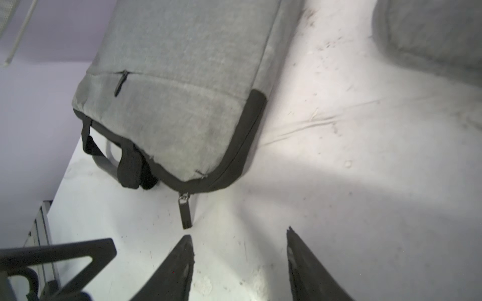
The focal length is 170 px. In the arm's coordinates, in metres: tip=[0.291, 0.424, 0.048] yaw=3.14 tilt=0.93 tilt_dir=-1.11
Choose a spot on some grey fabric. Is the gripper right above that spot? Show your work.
Grey fabric: at (427, 33)
Spot straight below the gripper: (260, 238)
Error right in the picture ≈ 0.096 m
Error up in the picture ≈ 0.083 m
Picture right, in the arm's axes = (cos(yaw), sin(yaw)) = (cos(3.14), sin(3.14)) = (-1.000, 0.002)
Picture up, in the arm's axes = (-sin(yaw), cos(yaw)) = (-0.002, -1.000)
Move = error right × picture right + error up × picture up = 0.096 × (-1.000, 0.002) + 0.083 × (-0.002, -1.000) = (-0.096, -0.083) m
Target = tip + move = (0.291, 0.424) + (-0.096, -0.083) = (0.195, 0.341) m
Length of the move = √((-0.096)² + (-0.083)²) = 0.127 m
Lined up (within 0.02 m)? 0.127 ≥ 0.02, so no
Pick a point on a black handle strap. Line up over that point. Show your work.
Black handle strap: at (133, 174)
Spot straight below the gripper: (260, 238)
Error right in the picture ≈ -0.137 m
Error up in the picture ≈ 0.052 m
Picture right, in the arm's axes = (cos(yaw), sin(yaw)) = (cos(3.14), sin(3.14)) = (-1.000, 0.002)
Picture up, in the arm's axes = (-sin(yaw), cos(yaw)) = (-0.002, -1.000)
Move = error right × picture right + error up × picture up = -0.137 × (-1.000, 0.002) + 0.052 × (-0.002, -1.000) = (0.137, -0.052) m
Target = tip + move = (0.291, 0.424) + (0.137, -0.052) = (0.428, 0.372) m
Length of the move = √(0.137² + (-0.052)²) = 0.147 m
Lined up to begin with (within 0.02 m)? 0.147 ≥ 0.02, so no
